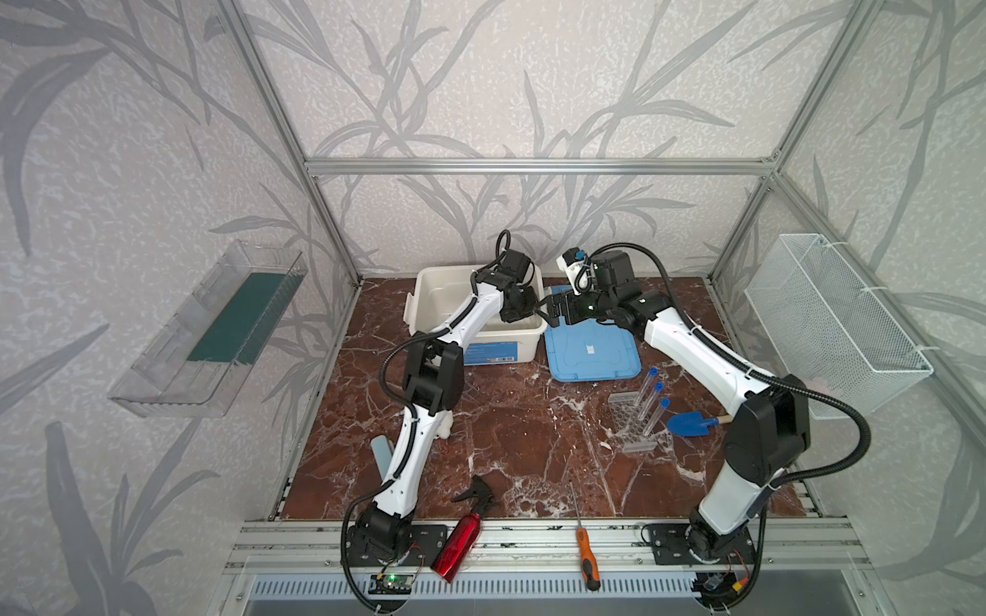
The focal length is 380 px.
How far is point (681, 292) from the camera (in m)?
1.20
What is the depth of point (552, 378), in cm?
99.2
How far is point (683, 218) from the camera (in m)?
1.12
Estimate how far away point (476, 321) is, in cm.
70.3
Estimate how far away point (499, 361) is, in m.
1.00
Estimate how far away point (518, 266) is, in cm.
85.9
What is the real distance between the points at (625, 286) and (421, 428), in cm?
43.0
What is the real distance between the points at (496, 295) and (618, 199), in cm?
54.0
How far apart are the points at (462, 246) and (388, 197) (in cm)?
25.8
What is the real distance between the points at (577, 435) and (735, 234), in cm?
76.1
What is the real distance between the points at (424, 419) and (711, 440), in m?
0.68
